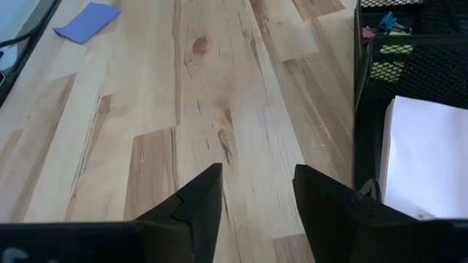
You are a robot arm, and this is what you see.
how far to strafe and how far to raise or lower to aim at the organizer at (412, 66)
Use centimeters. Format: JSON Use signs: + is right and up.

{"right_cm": 8.9, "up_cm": 4.4}

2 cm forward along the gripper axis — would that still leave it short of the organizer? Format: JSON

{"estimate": true}

